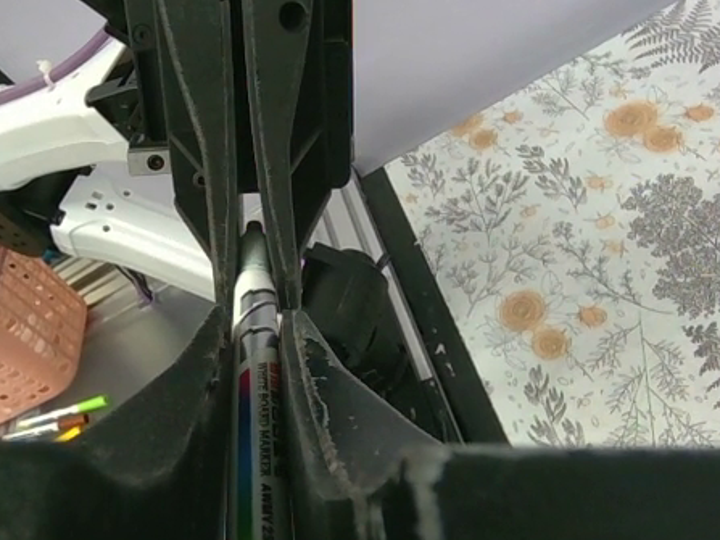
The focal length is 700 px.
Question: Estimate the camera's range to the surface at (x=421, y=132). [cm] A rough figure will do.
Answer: The surface at (x=421, y=132) sits about 85 cm away.

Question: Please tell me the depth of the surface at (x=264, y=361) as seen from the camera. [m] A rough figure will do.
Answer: The surface at (x=264, y=361) sits about 0.13 m away.

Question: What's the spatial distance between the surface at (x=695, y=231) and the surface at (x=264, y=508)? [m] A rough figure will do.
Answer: ~0.56 m

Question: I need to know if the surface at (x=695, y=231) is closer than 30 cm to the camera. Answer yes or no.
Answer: no

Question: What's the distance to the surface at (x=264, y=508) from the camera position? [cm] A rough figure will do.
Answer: The surface at (x=264, y=508) sits about 10 cm away.

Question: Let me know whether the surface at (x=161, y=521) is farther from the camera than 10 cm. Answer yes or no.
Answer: no

